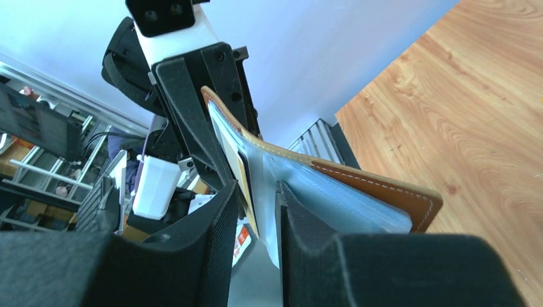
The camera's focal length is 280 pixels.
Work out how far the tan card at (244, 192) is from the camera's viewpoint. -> ~16.5cm
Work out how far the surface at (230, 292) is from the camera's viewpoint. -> ~72.6cm
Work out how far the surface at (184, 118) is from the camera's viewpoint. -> ~19.5cm
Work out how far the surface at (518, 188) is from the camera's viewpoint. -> ~35.1cm
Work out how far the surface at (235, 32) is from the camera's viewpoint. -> ~59.3cm
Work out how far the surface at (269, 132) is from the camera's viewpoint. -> ~77.7cm
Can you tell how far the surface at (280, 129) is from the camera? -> ~77.5cm
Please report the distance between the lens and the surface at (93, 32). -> ~55.5cm
